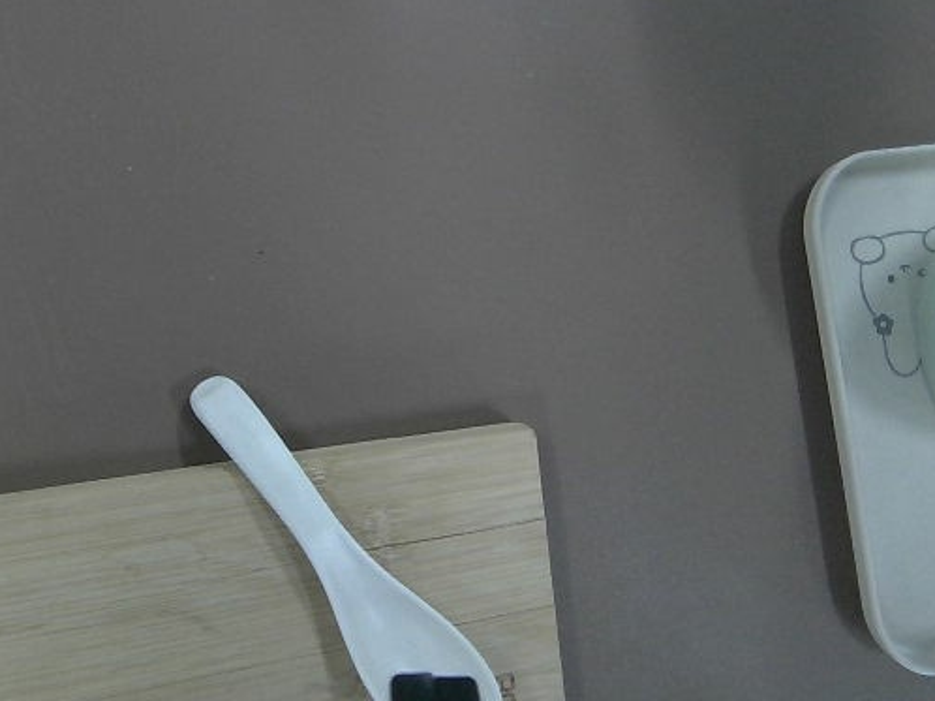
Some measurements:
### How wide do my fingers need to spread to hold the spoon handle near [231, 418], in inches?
about 0.6 inches

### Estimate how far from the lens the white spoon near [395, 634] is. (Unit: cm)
about 25.8 centimeters

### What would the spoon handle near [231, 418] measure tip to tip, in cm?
about 6.7 centimeters

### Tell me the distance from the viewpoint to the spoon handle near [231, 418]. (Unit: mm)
about 287 millimeters

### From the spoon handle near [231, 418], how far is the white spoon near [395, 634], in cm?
about 8.4 centimeters

